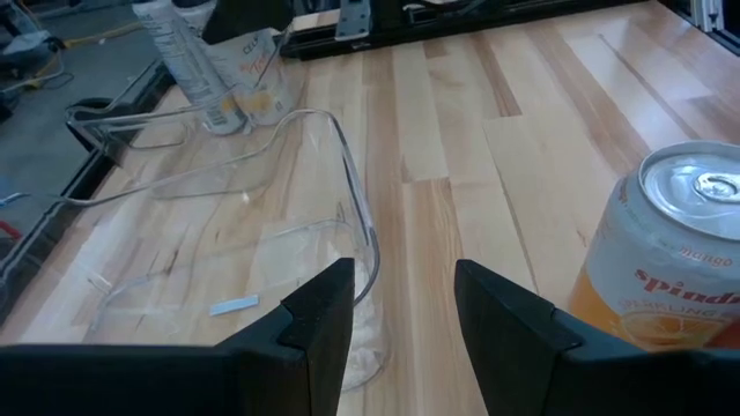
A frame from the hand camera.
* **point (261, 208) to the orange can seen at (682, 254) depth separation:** 22.8 cm
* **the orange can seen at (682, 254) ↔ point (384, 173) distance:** 26.2 cm
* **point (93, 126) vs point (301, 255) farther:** Point (93, 126)
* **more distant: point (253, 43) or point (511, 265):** Point (253, 43)
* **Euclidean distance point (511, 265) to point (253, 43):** 35.7 cm
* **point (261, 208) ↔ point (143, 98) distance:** 30.7 cm
